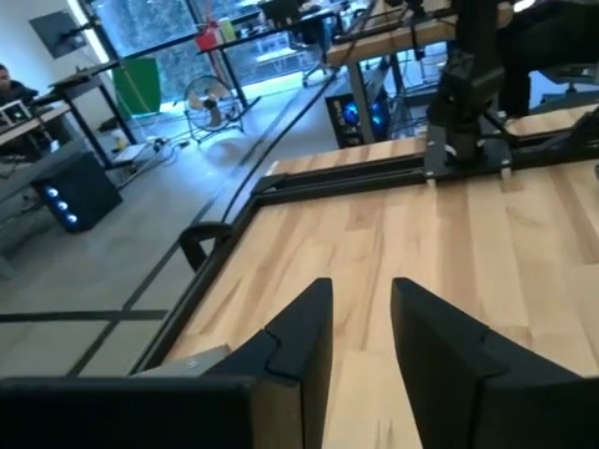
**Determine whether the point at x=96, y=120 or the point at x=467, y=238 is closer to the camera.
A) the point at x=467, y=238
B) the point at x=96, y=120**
A

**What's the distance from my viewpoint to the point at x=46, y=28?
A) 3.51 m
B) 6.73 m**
A

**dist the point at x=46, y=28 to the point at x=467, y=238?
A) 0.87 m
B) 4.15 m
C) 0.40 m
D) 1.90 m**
B

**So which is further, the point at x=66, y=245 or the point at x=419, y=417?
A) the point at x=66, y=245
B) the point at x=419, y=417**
A

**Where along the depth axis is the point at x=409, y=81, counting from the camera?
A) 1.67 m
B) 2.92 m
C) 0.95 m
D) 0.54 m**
B

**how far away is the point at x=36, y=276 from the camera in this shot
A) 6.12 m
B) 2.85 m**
B

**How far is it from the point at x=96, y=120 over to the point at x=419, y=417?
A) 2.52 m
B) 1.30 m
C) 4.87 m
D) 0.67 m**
C

